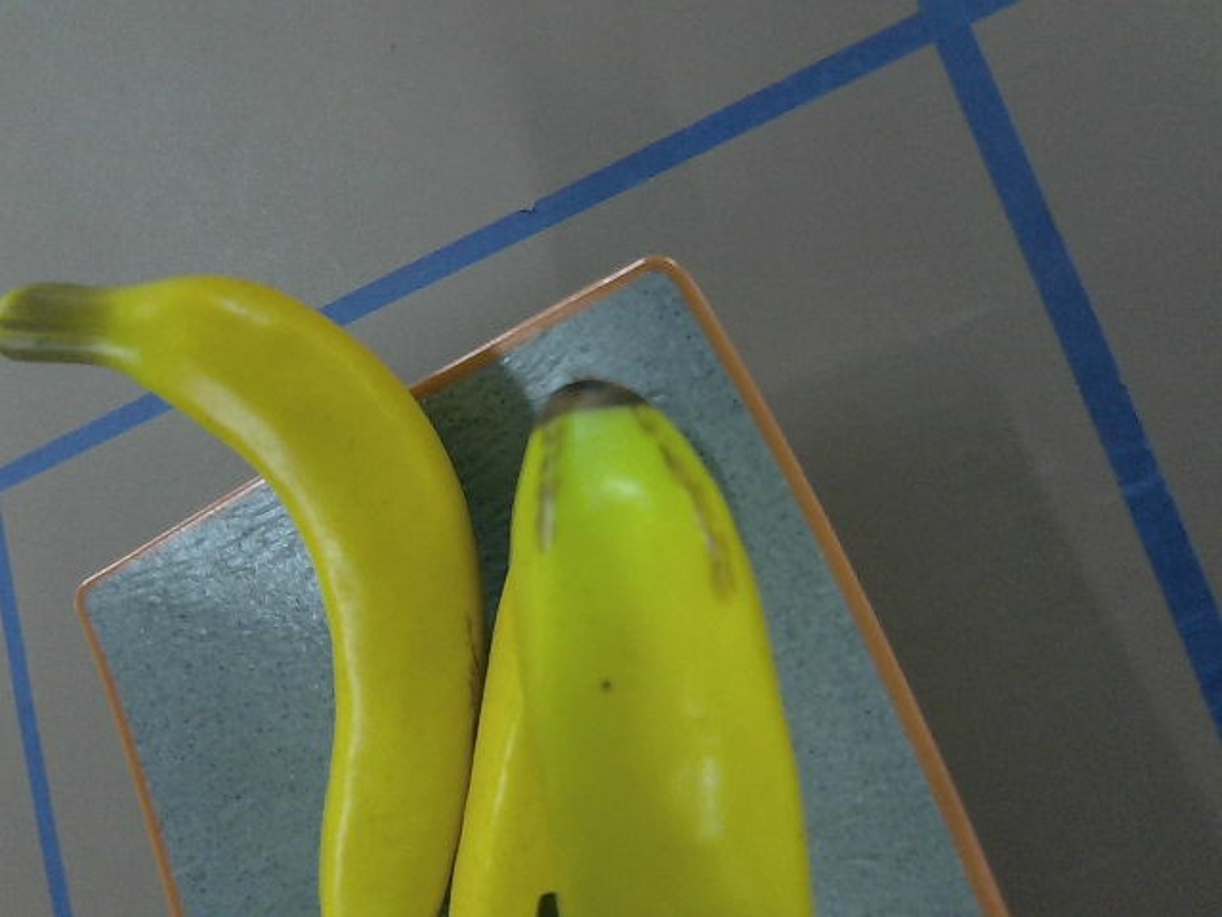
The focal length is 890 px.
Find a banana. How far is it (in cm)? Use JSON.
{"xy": [652, 692], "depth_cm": 13.6}
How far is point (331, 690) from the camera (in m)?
0.254
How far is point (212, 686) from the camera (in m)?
0.259
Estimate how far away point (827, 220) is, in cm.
25.6
